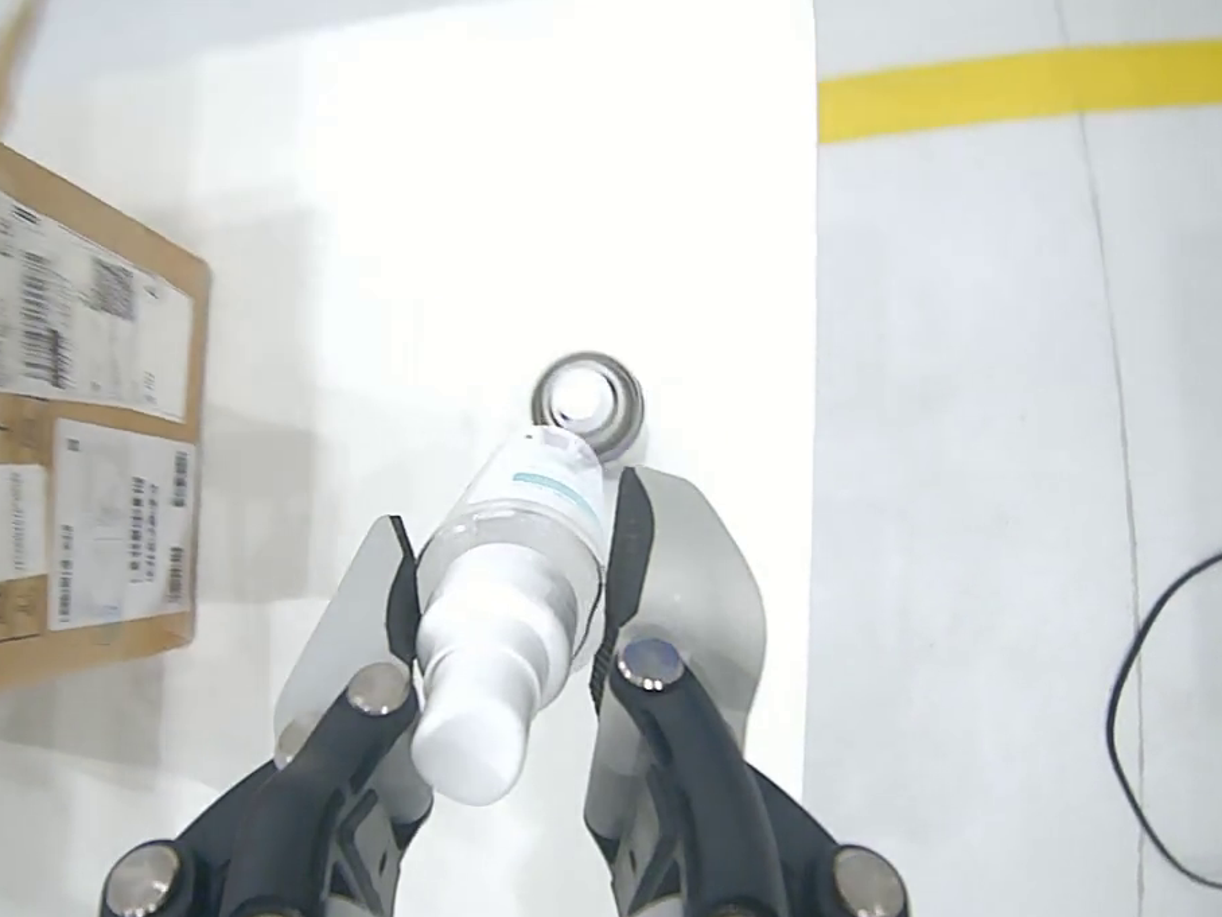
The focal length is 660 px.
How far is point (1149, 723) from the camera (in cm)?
73.0
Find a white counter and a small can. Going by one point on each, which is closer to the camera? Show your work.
White counter: at (528, 183), depth ≈ 34.7 cm
Small can: at (584, 404), depth ≈ 23.8 cm
Depths: 23.8 < 34.7
Closer to the camera: small can
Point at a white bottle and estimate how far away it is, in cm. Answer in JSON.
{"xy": [499, 617], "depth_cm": 9.3}
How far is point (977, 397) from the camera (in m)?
0.797
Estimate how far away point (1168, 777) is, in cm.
72.1
